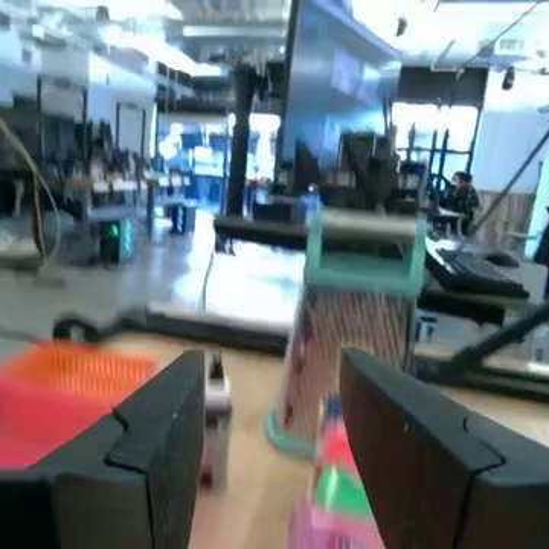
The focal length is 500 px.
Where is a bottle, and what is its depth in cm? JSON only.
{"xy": [217, 418], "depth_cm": 41.7}
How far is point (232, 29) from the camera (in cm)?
517.7
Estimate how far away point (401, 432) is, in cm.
7.6
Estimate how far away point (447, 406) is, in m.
0.075
